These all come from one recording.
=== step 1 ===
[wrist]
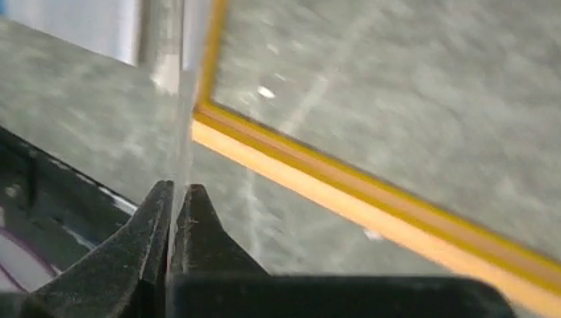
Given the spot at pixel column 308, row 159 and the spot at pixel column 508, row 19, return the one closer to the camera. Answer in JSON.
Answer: {"result": "spot at pixel column 508, row 19"}
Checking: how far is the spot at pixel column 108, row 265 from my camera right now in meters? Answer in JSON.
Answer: {"result_m": 0.086}
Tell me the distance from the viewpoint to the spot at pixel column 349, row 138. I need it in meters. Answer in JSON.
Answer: {"result_m": 0.344}
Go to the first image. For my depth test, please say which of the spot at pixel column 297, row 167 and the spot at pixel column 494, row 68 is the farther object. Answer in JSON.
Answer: {"result": "spot at pixel column 297, row 167"}
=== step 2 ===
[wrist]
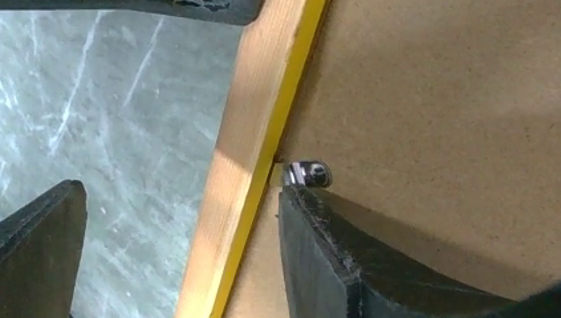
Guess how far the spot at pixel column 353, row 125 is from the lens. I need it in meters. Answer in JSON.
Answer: {"result_m": 0.136}
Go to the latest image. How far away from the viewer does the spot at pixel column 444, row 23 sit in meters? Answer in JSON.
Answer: {"result_m": 0.112}
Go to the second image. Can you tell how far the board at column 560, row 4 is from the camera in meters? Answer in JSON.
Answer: {"result_m": 0.099}
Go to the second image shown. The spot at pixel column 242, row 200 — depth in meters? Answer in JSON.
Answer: {"result_m": 0.159}
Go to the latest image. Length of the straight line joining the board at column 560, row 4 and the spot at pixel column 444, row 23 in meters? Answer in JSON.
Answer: {"result_m": 0.020}
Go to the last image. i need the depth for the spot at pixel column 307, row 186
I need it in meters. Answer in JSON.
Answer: {"result_m": 0.149}
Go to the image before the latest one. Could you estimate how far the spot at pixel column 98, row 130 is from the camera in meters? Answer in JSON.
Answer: {"result_m": 0.454}
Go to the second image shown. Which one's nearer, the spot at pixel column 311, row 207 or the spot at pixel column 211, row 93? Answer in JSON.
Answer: {"result": "spot at pixel column 311, row 207"}
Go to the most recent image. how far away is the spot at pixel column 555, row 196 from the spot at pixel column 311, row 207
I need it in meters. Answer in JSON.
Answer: {"result_m": 0.045}
